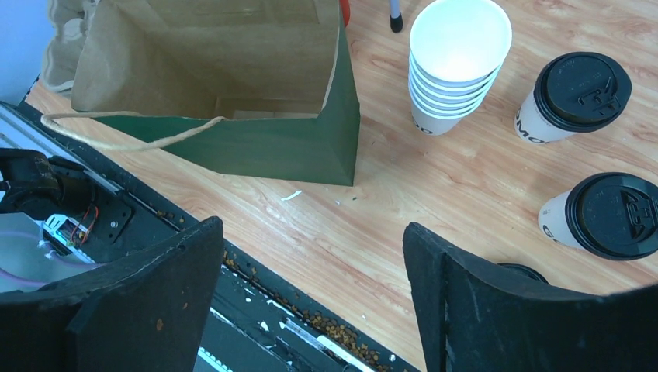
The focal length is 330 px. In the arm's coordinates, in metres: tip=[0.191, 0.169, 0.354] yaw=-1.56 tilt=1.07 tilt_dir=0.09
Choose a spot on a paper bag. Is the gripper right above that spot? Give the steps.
Paper bag: pixel (185, 62)
Where the gripper would land: (360, 239)
Error right in the image ≈ -0.191 m
Error up in the image ≈ 0.206 m
Image right, in the arm's axes = (cos(yaw), sin(yaw)) = (cos(-1.56), sin(-1.56)) = (0.011, -1.000)
Image up, in the arm's axes = (-sin(yaw), cos(yaw)) = (1.000, 0.011)
Move = error right * image right + error up * image up = -0.191 * (0.011, -1.000) + 0.206 * (1.000, 0.011) = (0.204, 0.193) m
Target = tip + move = (0.191, 0.169) + (0.204, 0.193) = (0.395, 0.362) m
Distance to move = sqrt(0.204^2 + 0.193^2) = 0.281 m
Lined up (within 0.02 m)? 0.281 >= 0.02, so no
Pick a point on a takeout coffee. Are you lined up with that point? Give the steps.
Takeout coffee: pixel (574, 104)
Where the gripper would land: (360, 239)
Error right in the image ≈ 0.238 m
Error up in the image ≈ 0.137 m
Image right, in the arm's axes = (cos(yaw), sin(yaw)) = (cos(-1.56), sin(-1.56)) = (0.011, -1.000)
Image up, in the arm's axes = (-sin(yaw), cos(yaw)) = (1.000, 0.011)
Move = error right * image right + error up * image up = 0.238 * (0.011, -1.000) + 0.137 * (1.000, 0.011) = (0.140, -0.236) m
Target = tip + move = (0.191, 0.169) + (0.140, -0.236) = (0.331, -0.067) m
Distance to move = sqrt(0.140^2 + (-0.236)^2) = 0.274 m
Lined up (within 0.02 m)? 0.274 >= 0.02, so no
